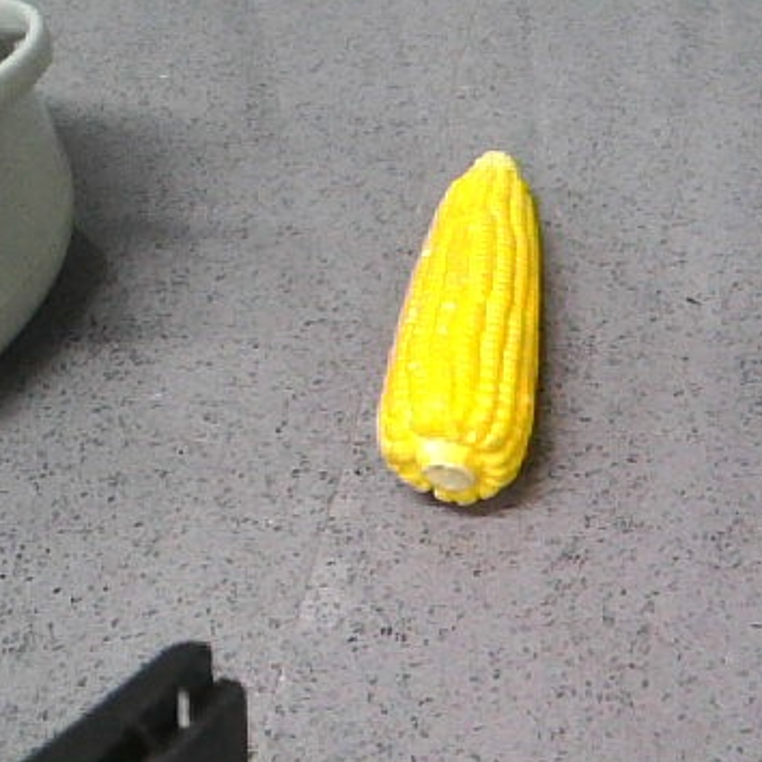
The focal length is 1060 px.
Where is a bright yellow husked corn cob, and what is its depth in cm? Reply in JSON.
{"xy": [455, 414], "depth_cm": 33.7}
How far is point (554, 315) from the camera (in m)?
0.431
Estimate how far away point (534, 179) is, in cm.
49.4
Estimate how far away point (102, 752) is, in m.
0.089
